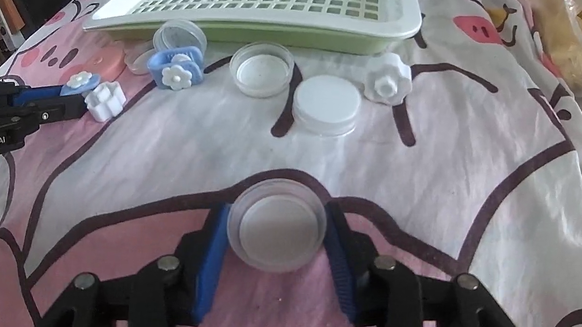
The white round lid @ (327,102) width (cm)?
3.5

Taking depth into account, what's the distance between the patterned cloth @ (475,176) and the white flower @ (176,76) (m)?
0.189

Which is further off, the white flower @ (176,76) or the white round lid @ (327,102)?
white flower

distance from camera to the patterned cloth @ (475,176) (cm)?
12.3

